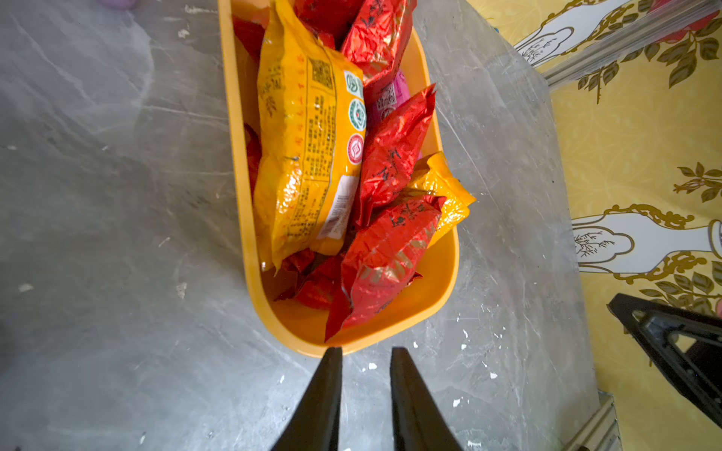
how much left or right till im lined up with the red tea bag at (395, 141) It comes to 2.0 centimetres right.
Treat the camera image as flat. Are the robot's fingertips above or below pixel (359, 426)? In the camera image, the robot's fingertips are above pixel (359, 426).
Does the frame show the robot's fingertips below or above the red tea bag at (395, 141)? In the frame, the robot's fingertips are below the red tea bag at (395, 141).
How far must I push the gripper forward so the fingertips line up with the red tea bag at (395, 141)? 9.3 centimetres in the pointing direction.
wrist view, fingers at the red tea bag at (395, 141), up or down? Camera frame says up.
